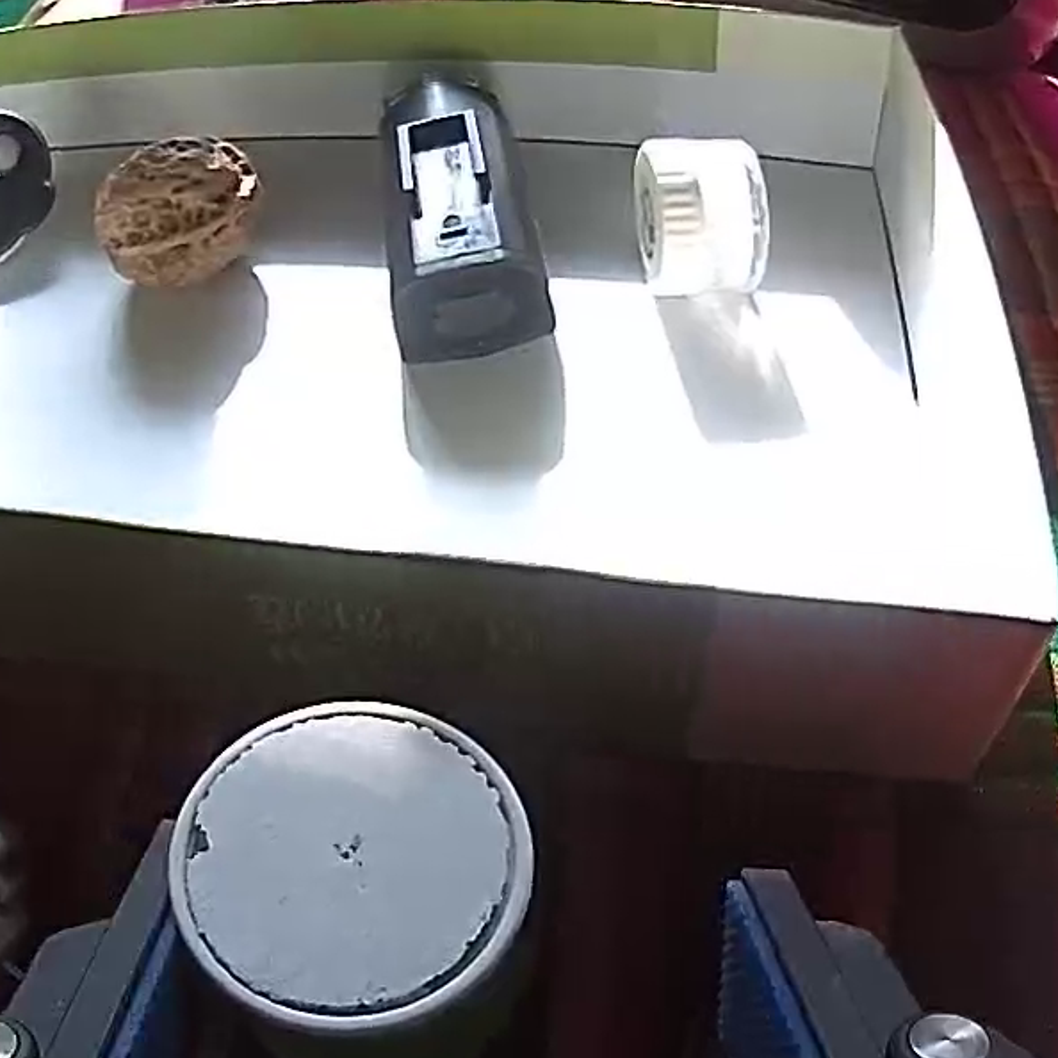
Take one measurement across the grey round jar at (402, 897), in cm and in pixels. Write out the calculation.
True span ≈ 3.4 cm
Edges: (170, 897), (535, 897)
Apparent span = 535 − 170 = 365 px
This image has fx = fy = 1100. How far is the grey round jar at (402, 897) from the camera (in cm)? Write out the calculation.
Depth = focal length × true span / apparent span = 1100 × 3.4 / 365 = 10.2 cm
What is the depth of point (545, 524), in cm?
15.8
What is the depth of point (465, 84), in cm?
20.3
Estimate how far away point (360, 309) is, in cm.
19.3
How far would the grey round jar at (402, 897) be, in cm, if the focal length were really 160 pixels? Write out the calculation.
Depth = focal length × true span / apparent span = 160 × 3.4 / 365 = 1.5 cm
